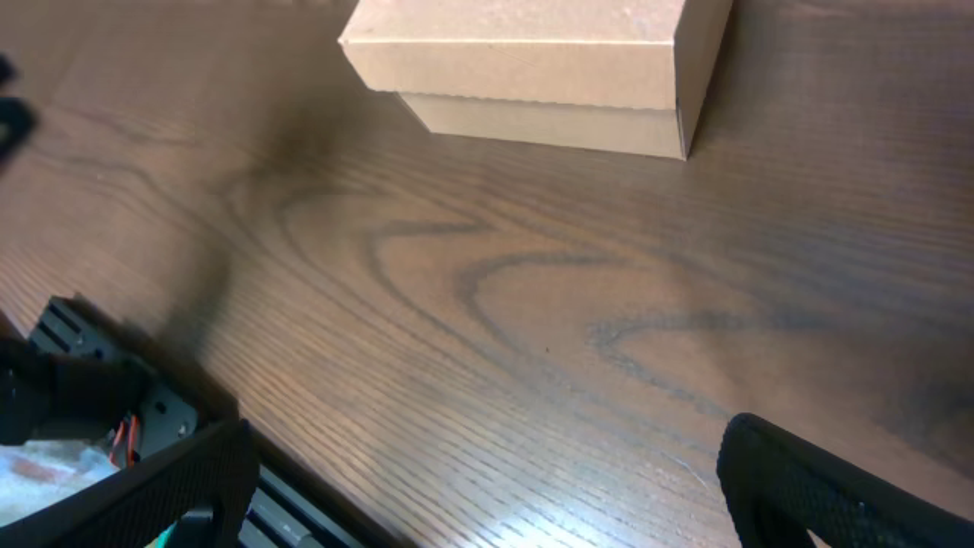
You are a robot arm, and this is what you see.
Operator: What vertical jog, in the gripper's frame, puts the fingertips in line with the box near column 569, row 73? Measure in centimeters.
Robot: 5.9 cm up
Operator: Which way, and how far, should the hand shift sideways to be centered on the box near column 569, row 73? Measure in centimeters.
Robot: 4.1 cm to the right
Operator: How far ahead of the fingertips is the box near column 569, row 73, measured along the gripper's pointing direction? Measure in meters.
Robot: ~0.188 m
